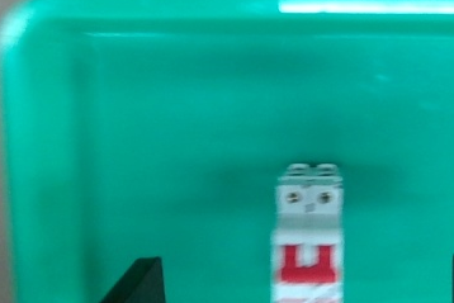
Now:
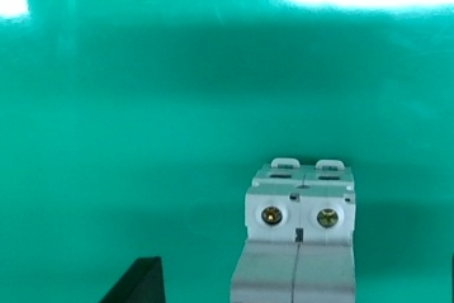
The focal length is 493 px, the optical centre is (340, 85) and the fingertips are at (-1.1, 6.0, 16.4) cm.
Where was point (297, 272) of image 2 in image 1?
[309, 227]
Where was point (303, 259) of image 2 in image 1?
[312, 219]
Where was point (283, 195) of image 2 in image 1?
[298, 185]
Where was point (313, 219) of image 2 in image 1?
[317, 198]
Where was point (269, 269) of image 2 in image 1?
[292, 226]
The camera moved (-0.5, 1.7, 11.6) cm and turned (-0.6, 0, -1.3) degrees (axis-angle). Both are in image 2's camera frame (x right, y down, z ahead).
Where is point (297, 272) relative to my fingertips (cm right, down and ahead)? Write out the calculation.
Same point in image 1: (309, 227)
Lens distortion: small
With the camera's turn undone = (309, 227) rotated by (0.6, 0, 1.3) degrees = (306, 221)
Parallax in y = 221 - 272 = -51 px
Pixels from centre = 221 - 85 = 136 px
Depth = (focal length × move down - pixels from centre × move ahead) / parallax = (493 × 1.7 - 136 × 11.6) / (-51) = (838.1 - 1577.6) / (-51) = -739.5 / (-51) = 14.5 cm
Right of the camera = (x - centre x) × depth / focal length = (297 - 340) × 14.5 / 493 = -1.3 cm
Down from the camera = (y - centre y) × depth / focal length = (272 - 85) × 14.5 / 493 = 5.5 cm
Offset = (right, down, depth) - fingertips = (-1.3, 5.5, 14.5) - (-1.1, 6.0, 16.4) = (-0.2, -0.5, -1.9) cm
Between the fingers? yes
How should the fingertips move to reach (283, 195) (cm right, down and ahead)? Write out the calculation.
Same point in image 1: (298, 185)
Lens distortion: small
With the camera's turn undone = (298, 185) rotated by (0.6, 0, 1.3) degrees = (296, 179)
Parallax in y = 179 - 195 = -16 px
Pixels from centre = 179 - 85 = 94 px
Depth = (focal length × move down - pixels from centre × move ahead) / parallax = (493 × 1.7 - 94 × 11.6) / (-16) = (838.1 - 1090.4) / (-16) = -252.3 / (-16) = 15.8 cm
Right of the camera = (x - centre x) × depth / focal length = (283 - 340) × 15.8 / 493 = -1.8 cm
Down from the camera = (y - centre y) × depth / focal length = (195 - 85) × 15.8 / 493 = 3.5 cm
Offset = (right, down, depth) - fingertips = (-1.8, 3.5, 15.8) - (-1.1, 6.0, 16.4) = (-0.7, -2.5, -0.6) cm
Between the fingers? no
